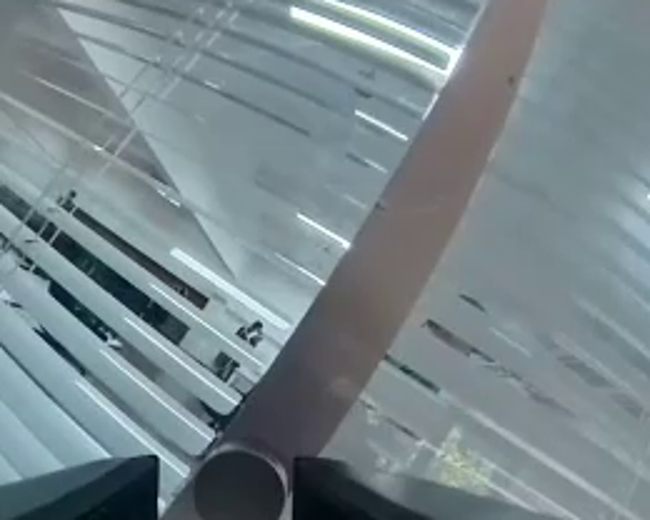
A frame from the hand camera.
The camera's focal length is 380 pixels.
Looking at this photo, what's the depth of the spot at pixel (311, 326) in centimeters? about 13.1 cm
depth of the spot at pixel (238, 426)
(in centimeters) about 11.8 cm
Estimate depth: the spot at pixel (383, 236). (in centimeters) about 14.3 cm
If I'm looking through this camera, how far away is the spot at pixel (478, 91) in centimeters? about 16.1 cm
What's the depth to the spot at pixel (476, 86) in centimeters? about 16.2 cm
Estimate the camera's range to the spot at pixel (333, 386). (in centimeters) about 12.5 cm
